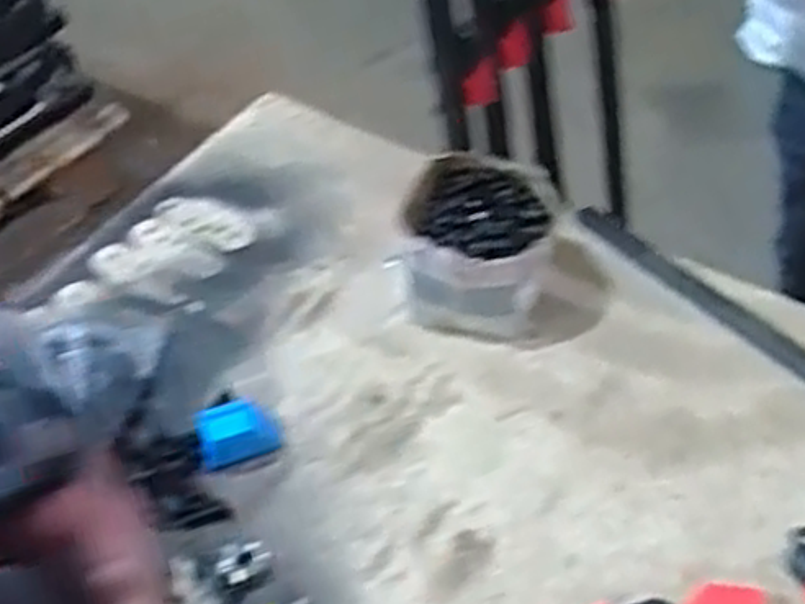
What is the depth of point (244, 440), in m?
0.777
